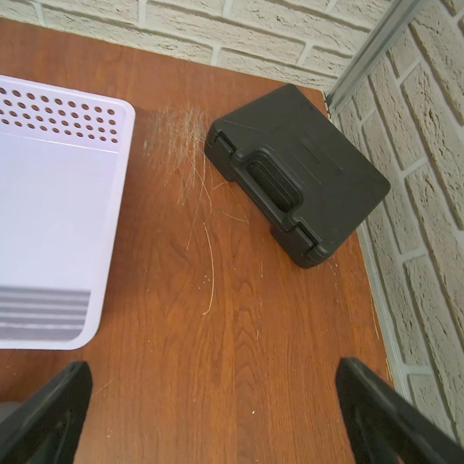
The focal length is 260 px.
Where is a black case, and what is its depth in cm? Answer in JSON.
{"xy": [275, 147], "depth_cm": 35.3}
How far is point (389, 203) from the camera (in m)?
0.461
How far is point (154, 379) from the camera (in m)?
0.275
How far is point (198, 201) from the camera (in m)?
0.369
